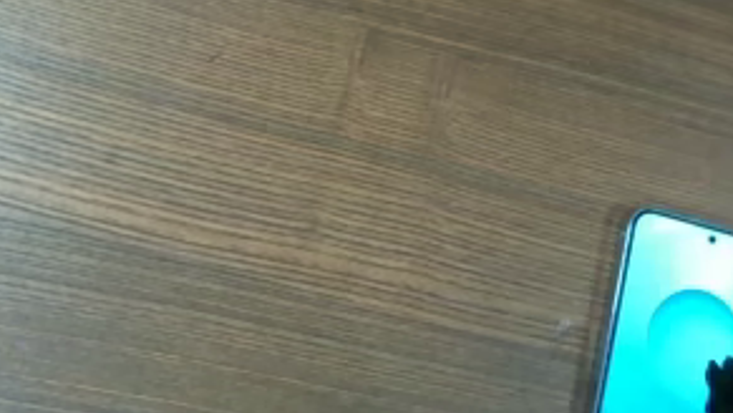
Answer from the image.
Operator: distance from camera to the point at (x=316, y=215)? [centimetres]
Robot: approximately 30.7 centimetres
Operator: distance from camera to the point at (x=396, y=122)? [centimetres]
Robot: approximately 31.5 centimetres
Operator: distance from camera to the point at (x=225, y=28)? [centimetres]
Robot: approximately 30.3 centimetres
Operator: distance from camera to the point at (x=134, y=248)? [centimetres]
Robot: approximately 29.3 centimetres
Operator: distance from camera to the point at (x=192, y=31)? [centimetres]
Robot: approximately 30.0 centimetres
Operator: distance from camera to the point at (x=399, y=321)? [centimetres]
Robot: approximately 31.2 centimetres
